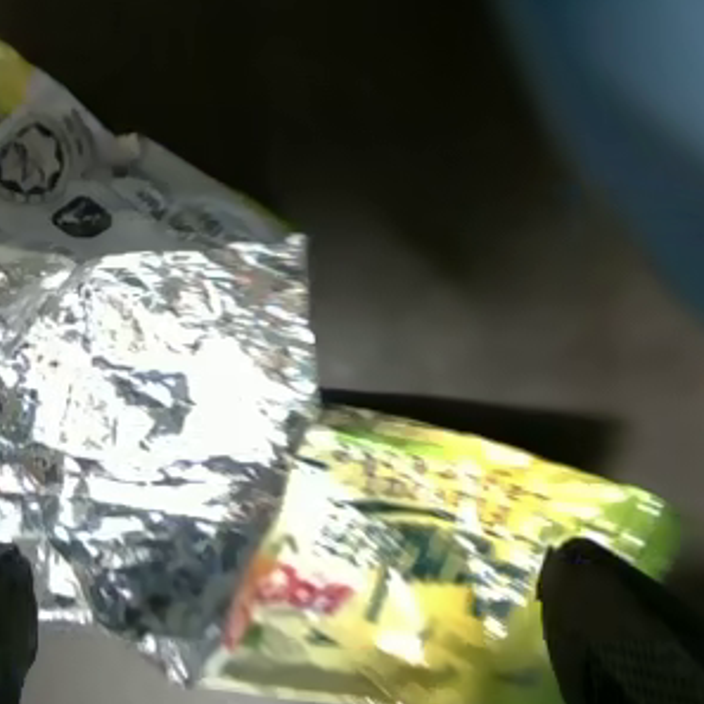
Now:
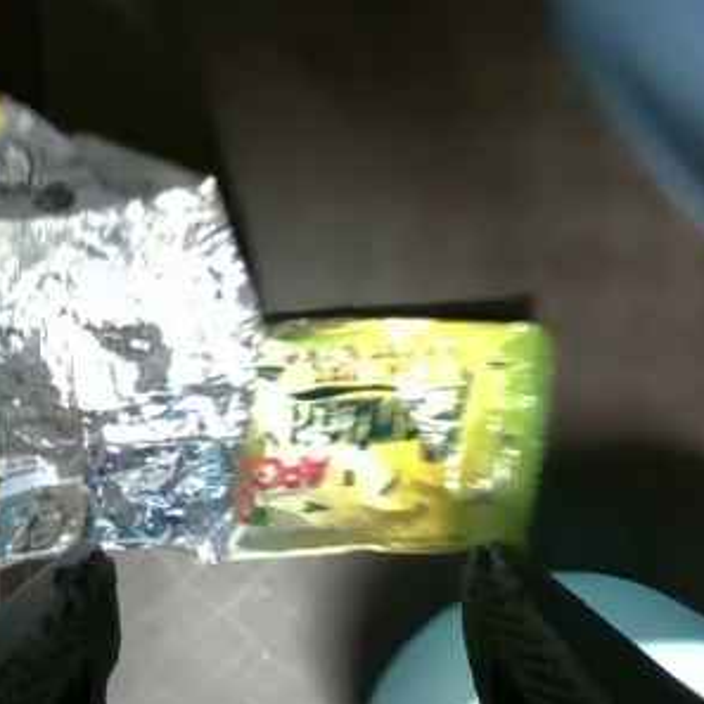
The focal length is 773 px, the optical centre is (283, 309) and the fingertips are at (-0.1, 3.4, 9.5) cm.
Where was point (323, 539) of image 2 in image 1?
[322, 683]
